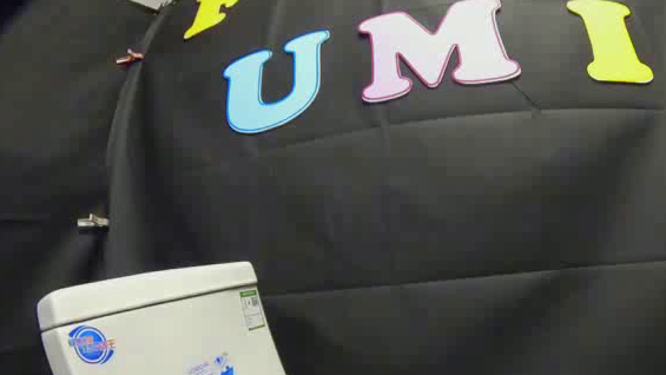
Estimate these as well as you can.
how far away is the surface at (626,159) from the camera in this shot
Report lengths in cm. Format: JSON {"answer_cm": 64.3}
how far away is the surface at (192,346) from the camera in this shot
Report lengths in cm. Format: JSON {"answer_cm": 43.8}
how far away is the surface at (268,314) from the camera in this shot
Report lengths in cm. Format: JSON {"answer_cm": 89.5}
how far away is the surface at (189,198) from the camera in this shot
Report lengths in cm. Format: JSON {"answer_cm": 107.4}
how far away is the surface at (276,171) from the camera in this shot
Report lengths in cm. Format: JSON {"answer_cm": 96.2}
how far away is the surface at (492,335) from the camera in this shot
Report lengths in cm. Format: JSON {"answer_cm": 67.9}
